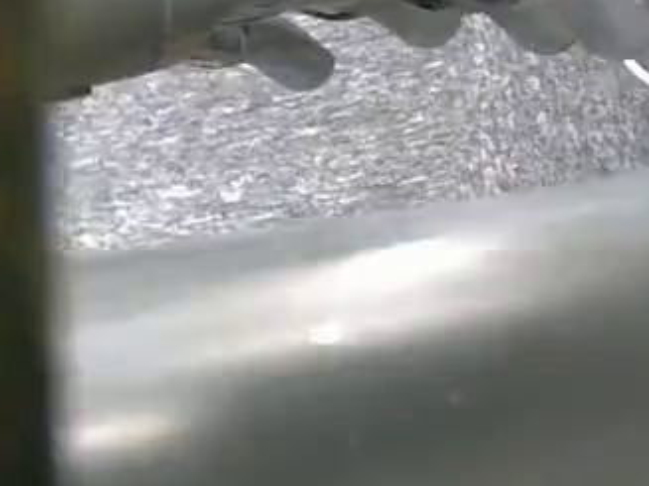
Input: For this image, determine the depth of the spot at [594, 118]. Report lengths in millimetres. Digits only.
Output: 642
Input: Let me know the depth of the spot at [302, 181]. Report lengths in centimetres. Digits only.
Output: 72.0
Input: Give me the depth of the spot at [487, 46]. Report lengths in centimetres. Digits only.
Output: 70.3
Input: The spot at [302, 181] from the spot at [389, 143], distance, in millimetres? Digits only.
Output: 79
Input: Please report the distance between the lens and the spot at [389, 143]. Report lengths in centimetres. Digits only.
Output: 70.6
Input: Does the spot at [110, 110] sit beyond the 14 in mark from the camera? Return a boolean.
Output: True
